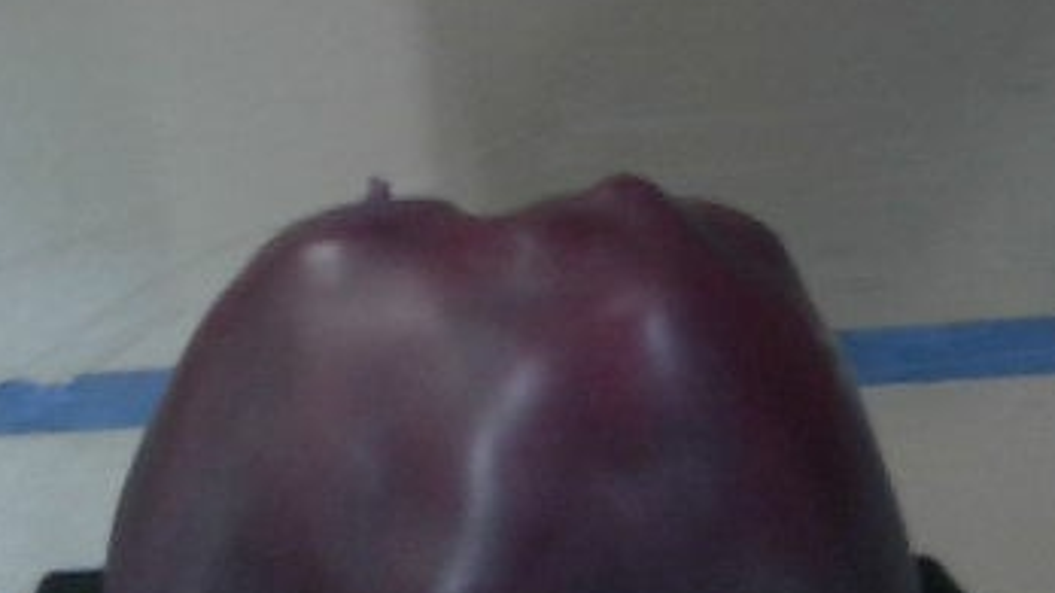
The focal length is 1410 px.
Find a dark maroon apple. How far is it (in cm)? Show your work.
Location: (509, 530)
Opposite edges: (119, 509), (891, 501)
Size in the image = sqrt((891 - 119)**2 + (509 - 501)**2) = 772 px
Actual size ~ 7.9 cm
Distance from the camera = focal length * actual size / size in the image = 1410 * 7.9 / 772 = 14.4 cm
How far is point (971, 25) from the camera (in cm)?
22.7
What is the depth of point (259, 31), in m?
0.230
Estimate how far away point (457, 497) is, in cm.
13.2
